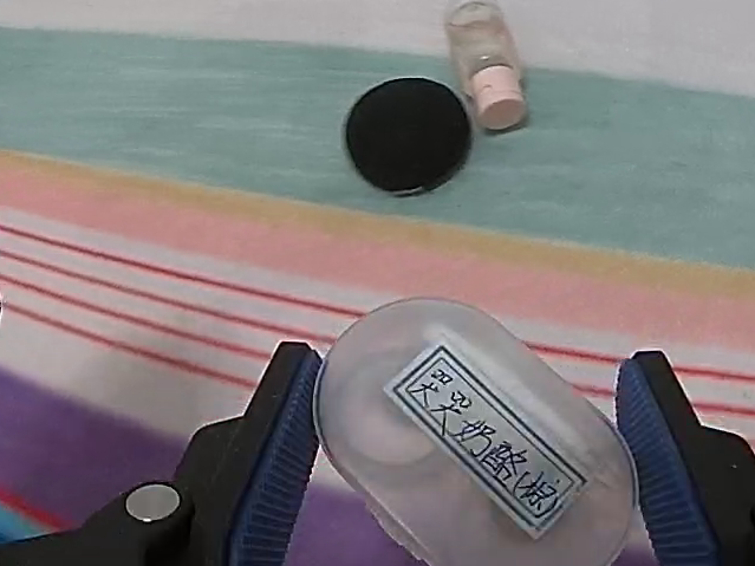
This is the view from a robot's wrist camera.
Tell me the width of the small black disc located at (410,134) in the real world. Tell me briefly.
Maybe 5.1 cm.
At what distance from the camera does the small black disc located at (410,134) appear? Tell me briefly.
Estimated at 30.3 cm.
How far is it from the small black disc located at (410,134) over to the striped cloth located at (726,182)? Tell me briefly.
About 13.2 cm, straight-line.
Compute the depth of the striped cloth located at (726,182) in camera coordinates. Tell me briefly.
Approximately 28.6 cm.
